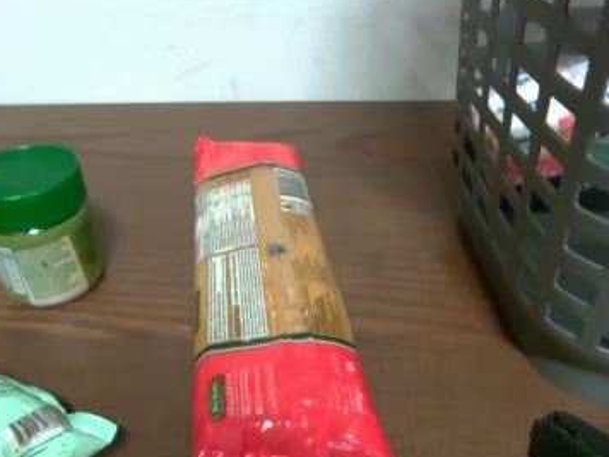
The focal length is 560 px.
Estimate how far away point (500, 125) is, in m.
0.299
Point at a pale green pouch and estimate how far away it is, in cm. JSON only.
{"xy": [45, 439], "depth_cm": 24.0}
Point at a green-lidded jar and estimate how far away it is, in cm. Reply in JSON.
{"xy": [23, 185], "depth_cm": 31.6}
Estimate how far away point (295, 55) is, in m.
0.582
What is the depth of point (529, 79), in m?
0.276
